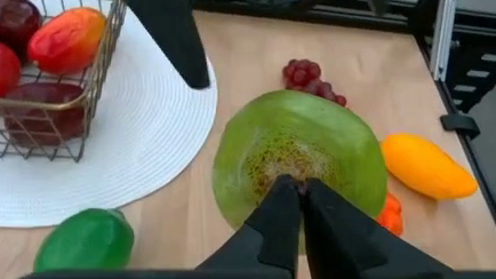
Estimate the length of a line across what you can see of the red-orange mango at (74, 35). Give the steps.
Actual span ≈ 9.8 cm
Opposite edges: (41, 69), (98, 12)
Span in the image = √((98 − 41)² + (69 − 12)²) = 81 px
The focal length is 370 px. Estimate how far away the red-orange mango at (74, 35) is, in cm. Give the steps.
Depth = focal length × actual span / span in the image = 370 × 9.8 / 81 = 44.8 cm
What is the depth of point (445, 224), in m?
0.438
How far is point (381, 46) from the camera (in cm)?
62.0
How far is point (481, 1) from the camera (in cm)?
248.3
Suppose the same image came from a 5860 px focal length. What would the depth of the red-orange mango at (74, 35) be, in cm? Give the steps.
Depth = focal length × actual span / span in the image = 5860 × 9.8 / 81 = 709.0 cm
